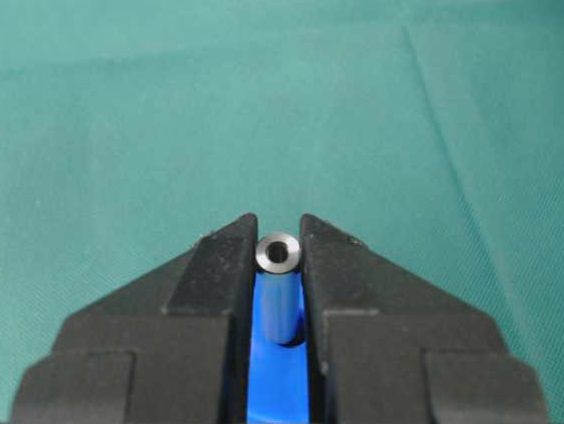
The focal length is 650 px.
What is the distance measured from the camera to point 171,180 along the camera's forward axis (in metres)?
0.285

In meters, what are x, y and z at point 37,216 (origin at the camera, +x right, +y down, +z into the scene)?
(-0.105, 0.002, 0.277)

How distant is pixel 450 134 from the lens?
294 millimetres

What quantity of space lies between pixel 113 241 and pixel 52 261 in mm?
26

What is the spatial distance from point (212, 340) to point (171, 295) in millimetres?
16

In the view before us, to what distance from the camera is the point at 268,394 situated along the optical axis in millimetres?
192

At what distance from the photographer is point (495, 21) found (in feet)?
1.078

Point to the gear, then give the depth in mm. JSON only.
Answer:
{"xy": [277, 384], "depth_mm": 194}

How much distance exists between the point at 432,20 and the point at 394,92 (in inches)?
2.07

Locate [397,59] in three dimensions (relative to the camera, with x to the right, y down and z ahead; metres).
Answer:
(0.057, -0.074, 0.317)

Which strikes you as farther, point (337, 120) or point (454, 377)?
point (337, 120)

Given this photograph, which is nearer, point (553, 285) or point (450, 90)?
point (553, 285)

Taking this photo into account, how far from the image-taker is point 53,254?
26.7cm

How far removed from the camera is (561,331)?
0.245 meters

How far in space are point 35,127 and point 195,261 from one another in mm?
215

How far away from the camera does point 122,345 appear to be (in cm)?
8.5

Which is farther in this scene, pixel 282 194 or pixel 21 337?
pixel 282 194

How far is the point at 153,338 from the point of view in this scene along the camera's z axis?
3.45 inches
